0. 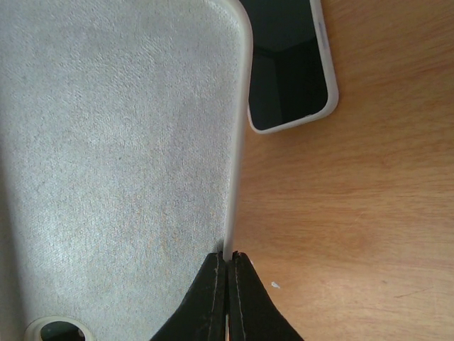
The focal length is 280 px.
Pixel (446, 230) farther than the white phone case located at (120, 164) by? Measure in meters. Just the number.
0.063

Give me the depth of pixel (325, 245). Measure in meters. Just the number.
0.207

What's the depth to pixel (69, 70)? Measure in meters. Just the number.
0.091

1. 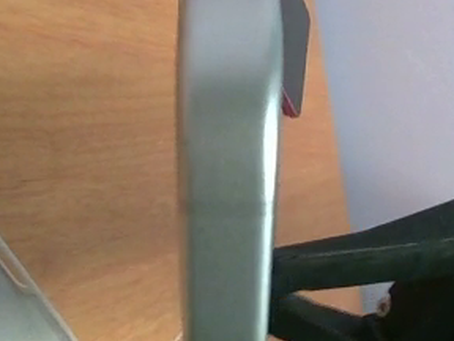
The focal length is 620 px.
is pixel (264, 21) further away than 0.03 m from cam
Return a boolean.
True

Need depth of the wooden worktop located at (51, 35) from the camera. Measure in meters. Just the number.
0.287

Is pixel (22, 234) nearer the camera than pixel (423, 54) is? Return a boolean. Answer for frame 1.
True

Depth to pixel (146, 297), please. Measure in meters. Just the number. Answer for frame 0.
0.094

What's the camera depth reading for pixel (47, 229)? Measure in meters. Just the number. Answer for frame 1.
0.262

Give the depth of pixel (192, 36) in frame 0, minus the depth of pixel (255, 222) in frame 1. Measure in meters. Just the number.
0.039

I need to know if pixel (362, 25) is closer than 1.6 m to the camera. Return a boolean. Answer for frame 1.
True

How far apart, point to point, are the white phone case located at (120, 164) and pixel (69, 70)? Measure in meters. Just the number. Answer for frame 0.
0.035

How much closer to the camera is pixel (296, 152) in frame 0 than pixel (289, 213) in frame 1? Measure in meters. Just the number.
0.301

